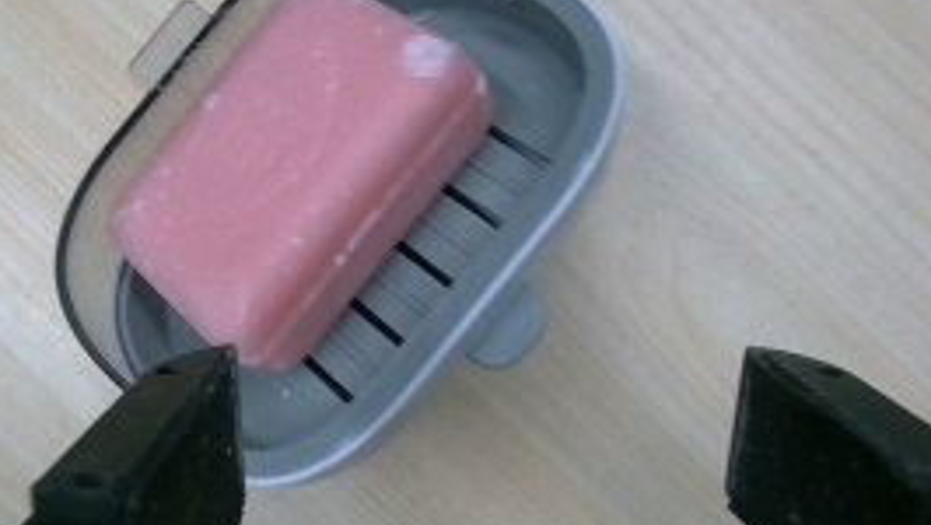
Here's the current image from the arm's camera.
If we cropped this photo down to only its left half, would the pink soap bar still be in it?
yes
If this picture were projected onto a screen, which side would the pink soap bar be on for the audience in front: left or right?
left
